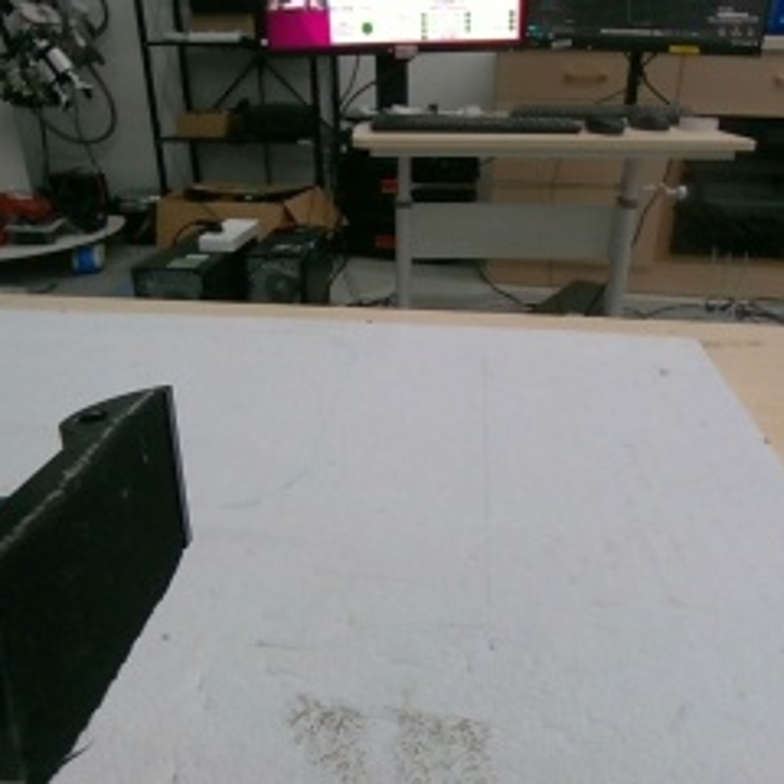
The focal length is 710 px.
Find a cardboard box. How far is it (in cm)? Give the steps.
Location: (279, 204)
Edge pixels: (159, 218), (331, 201)
Apparent span = sqrt((331 - 159)**2 + (218 - 201)**2) = 173 px
Physical span ~ 65.1 cm
Depth = focal length * physical span / apparent span = 710 * 65.1 / 173 = 267.2 cm
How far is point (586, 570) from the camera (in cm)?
23.1
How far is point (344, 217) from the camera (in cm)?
284.7
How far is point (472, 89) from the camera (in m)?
2.712
